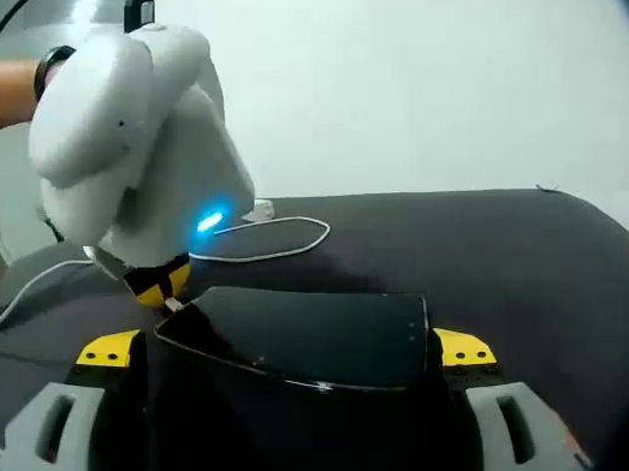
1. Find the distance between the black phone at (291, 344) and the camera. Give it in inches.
Looks like 4.8 inches.
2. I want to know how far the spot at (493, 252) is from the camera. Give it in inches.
The depth is 7.3 inches.
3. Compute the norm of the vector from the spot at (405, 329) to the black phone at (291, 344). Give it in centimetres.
Estimated: 5.9 centimetres.
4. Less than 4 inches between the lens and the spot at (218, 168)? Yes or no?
Yes.
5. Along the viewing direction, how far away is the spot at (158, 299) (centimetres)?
I'd say 16.1 centimetres.
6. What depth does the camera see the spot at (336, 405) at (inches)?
I'd estimate 3.5 inches.
